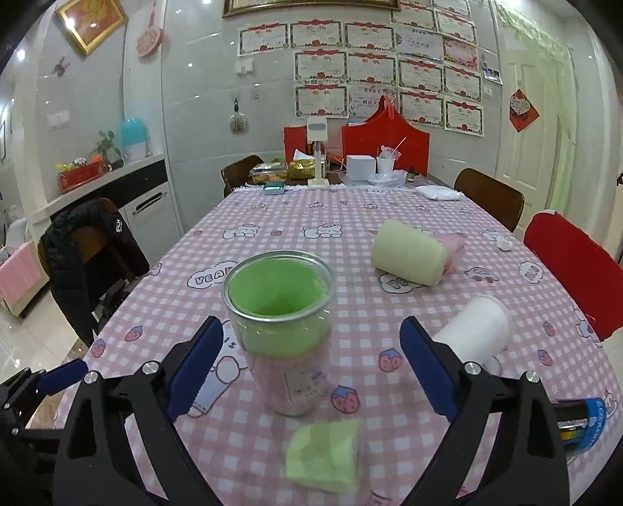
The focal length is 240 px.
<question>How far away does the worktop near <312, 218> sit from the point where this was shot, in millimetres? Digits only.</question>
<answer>546</answer>
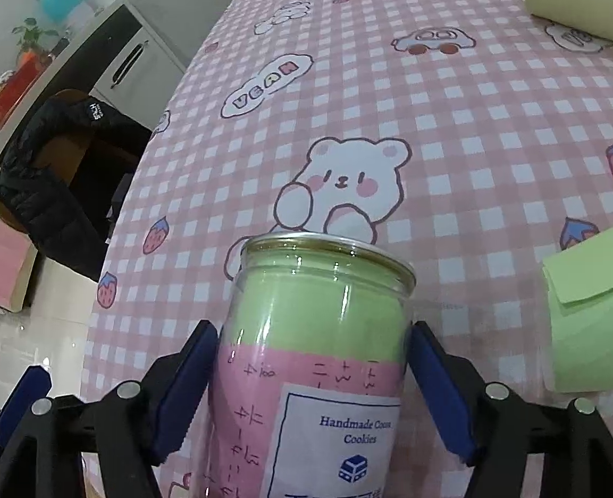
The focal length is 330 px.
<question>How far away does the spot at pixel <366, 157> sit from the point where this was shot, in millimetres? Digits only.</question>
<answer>188</answer>
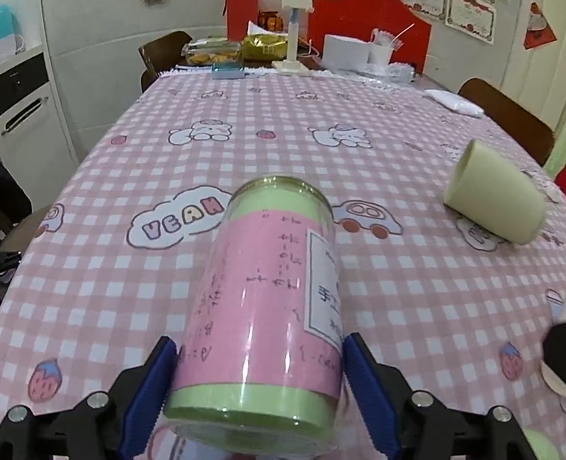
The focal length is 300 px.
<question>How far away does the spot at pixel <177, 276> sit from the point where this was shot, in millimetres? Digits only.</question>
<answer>191</answer>
